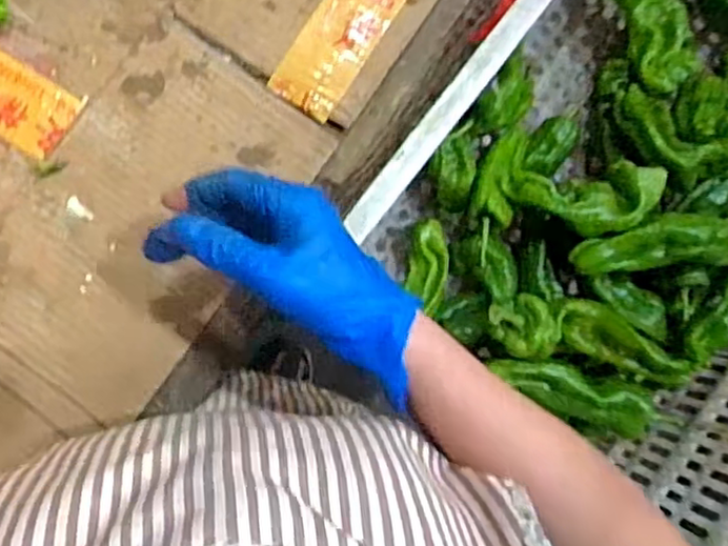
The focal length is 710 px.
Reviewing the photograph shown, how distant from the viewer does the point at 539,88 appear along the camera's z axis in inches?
32.15

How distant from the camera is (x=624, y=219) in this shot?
0.69 meters

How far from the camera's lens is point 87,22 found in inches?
18.37

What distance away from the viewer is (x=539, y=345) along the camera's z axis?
669 millimetres

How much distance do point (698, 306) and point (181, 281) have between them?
52.5cm

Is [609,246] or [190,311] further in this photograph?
[609,246]

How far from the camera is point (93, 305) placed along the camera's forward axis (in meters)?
0.46

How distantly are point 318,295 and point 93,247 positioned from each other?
0.20 m

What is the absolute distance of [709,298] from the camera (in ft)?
2.43

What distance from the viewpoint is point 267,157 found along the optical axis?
48.2 cm

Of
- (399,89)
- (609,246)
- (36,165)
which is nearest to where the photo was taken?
(36,165)

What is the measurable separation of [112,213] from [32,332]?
9.3 centimetres

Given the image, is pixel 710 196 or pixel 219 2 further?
pixel 710 196

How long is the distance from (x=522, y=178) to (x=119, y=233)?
0.39 meters

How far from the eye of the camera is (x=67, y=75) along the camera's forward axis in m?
0.46

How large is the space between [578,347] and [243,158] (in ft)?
1.26

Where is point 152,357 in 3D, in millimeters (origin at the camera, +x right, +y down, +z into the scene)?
(-142, 55, 464)

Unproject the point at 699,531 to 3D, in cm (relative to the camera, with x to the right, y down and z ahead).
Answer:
(27.5, 21.4, 64.3)

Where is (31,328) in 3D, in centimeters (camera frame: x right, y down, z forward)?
(-21.8, 3.6, 44.8)

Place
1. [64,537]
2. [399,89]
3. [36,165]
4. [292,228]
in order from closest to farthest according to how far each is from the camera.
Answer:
[64,537]
[292,228]
[36,165]
[399,89]

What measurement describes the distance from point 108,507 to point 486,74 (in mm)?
330

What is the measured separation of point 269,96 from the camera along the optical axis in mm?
485

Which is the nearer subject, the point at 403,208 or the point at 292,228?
the point at 292,228
